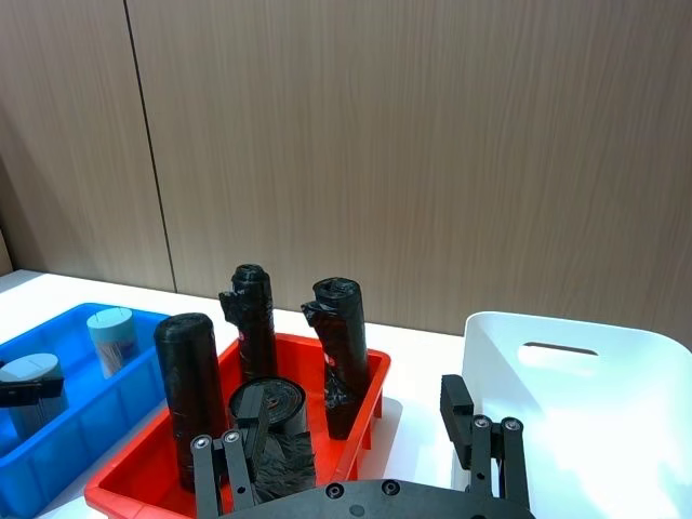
1. Pick the farther one: the spot at [37, 407] or the spot at [612, 305].
The spot at [612, 305] is more distant.
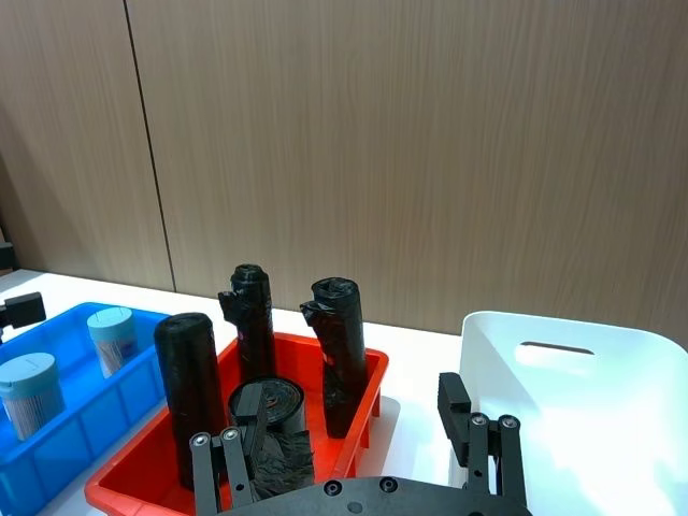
2. Pick the farther one: the spot at [124, 377] or the spot at [417, 487].
The spot at [124, 377] is more distant.
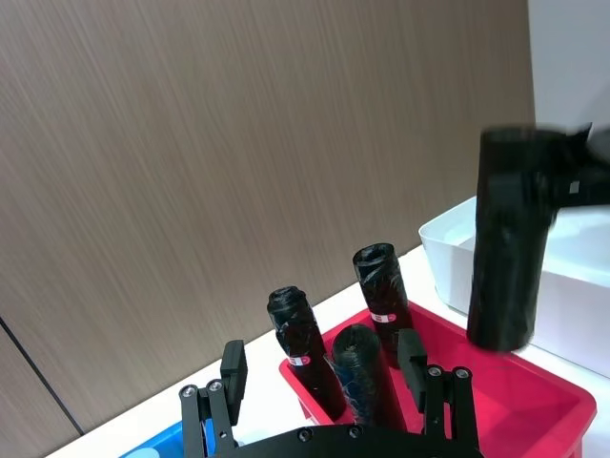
3. Pick the farther one: the spot at [590, 180] or the spot at [478, 392].
The spot at [478, 392] is more distant.
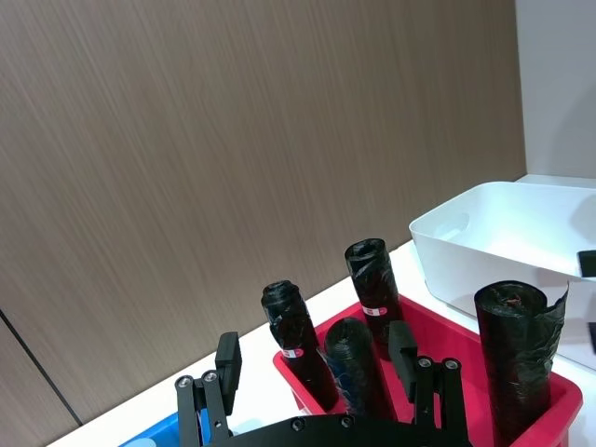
4. Pick the farther one: the spot at [345, 66] or the spot at [413, 315].
The spot at [345, 66] is more distant.
